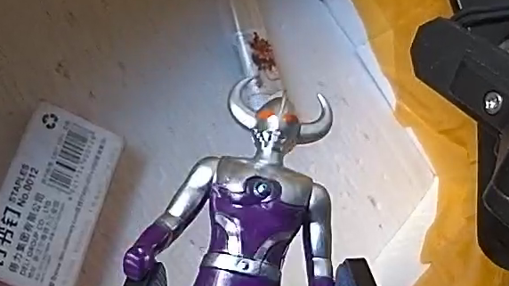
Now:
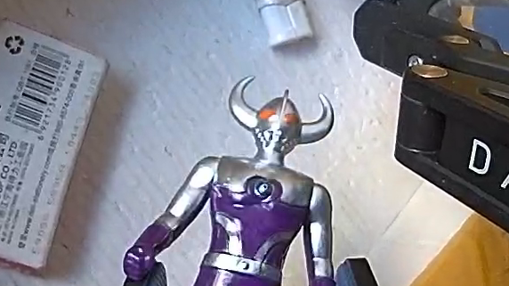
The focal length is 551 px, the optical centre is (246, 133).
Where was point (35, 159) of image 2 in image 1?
[65, 215]
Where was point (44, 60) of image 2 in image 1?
[74, 135]
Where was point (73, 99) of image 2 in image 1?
[97, 168]
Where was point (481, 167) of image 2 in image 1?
moved
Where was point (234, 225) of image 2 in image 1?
moved
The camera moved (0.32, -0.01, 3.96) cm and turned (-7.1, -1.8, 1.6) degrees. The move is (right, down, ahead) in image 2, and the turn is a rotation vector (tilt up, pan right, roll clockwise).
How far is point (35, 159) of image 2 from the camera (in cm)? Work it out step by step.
Same point in image 1: (65, 215)
Lens distortion: too large to triangulate
Depth by eye ≈ 14.9 cm
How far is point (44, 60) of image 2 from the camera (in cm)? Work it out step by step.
Same point in image 1: (74, 135)
Lens distortion: too large to triangulate
Depth by eye ≈ 15.4 cm
